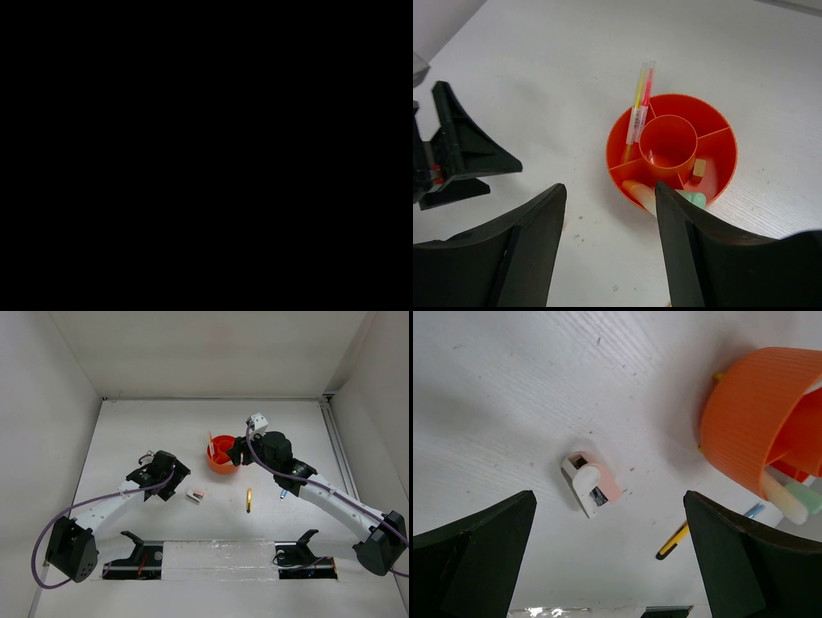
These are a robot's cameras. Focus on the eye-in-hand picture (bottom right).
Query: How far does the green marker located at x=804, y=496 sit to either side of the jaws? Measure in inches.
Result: Just about 7.8 in right.
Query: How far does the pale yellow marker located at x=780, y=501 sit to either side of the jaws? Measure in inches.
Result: Just about 6.6 in right.
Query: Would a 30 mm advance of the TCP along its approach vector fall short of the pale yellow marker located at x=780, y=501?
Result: yes
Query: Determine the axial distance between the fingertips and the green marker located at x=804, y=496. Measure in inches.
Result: Roughly 2.2 in.
